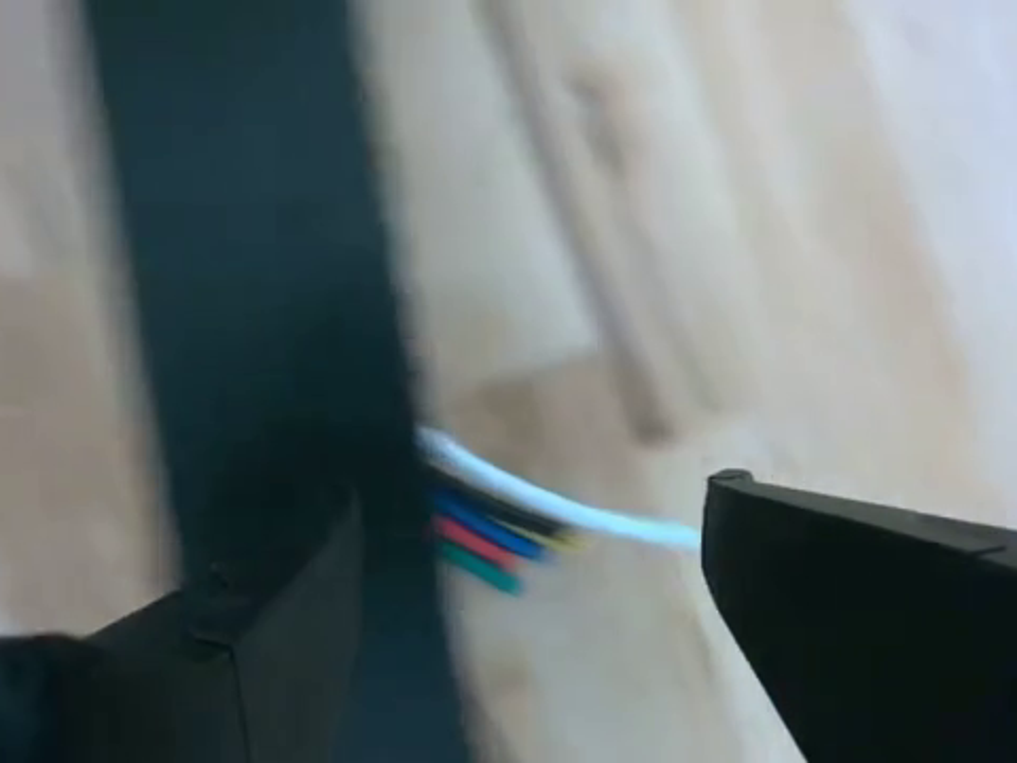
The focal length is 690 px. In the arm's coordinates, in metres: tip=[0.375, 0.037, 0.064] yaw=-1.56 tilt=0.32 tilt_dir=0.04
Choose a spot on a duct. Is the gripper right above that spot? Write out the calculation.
Duct: pixel (242, 255)
Where the gripper would land: (509, 446)
Gap right in the picture: about -0.064 m
Gap up in the picture: about 0.047 m
Picture right, in the arm's axes = (cos(yaw), sin(yaw)) = (cos(-1.56), sin(-1.56)) = (0.011, -1.000)
Picture up, in the arm's axes = (-sin(yaw), cos(yaw)) = (1.000, 0.011)
Move = gap right * picture right + gap up * picture up = -0.064 * (0.011, -1.000) + 0.047 * (1.000, 0.011) = (0.046, 0.065) m
Goal = tip + move = (0.375, 0.037) + (0.046, 0.065) = (0.421, 0.102) m
Length of the move = sqrt(0.046^2 + 0.065^2) = 0.080 m
Lined up (within 0.02 m)? 0.080 >= 0.02, so no
